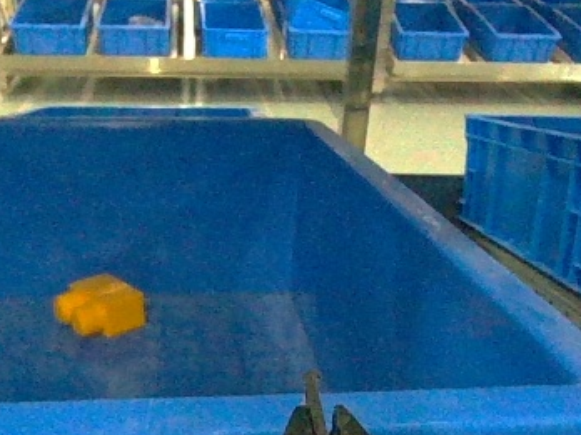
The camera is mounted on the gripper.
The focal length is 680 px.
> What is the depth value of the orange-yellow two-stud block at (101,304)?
Approximately 56.6cm.
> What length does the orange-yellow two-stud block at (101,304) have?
Approximately 7.8cm.
